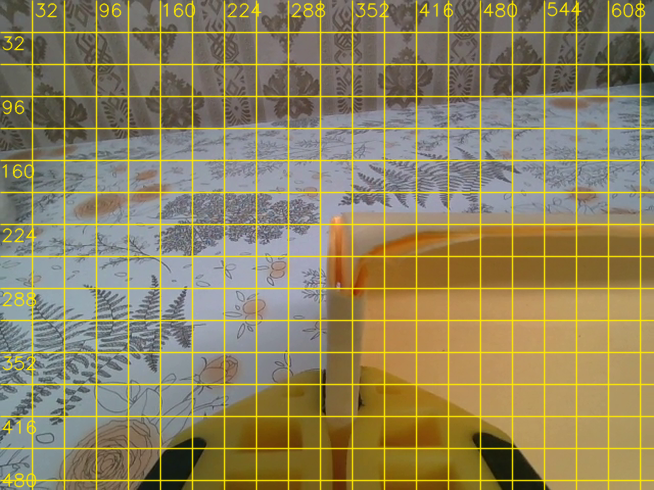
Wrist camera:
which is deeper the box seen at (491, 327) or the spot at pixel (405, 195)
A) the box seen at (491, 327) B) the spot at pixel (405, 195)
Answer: B)
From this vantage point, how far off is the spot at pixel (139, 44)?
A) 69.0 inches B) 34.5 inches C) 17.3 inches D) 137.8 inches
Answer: C)
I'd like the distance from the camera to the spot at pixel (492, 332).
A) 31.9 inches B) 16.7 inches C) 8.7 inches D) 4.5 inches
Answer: D)
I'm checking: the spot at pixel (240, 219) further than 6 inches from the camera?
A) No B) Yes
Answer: B)
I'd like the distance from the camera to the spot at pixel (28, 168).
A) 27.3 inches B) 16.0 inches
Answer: B)
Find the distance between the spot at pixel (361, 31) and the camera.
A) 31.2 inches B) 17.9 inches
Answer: B)
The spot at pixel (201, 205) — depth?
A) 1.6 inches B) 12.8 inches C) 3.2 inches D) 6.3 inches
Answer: B)
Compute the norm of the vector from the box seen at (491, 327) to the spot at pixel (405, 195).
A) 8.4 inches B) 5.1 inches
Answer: A)
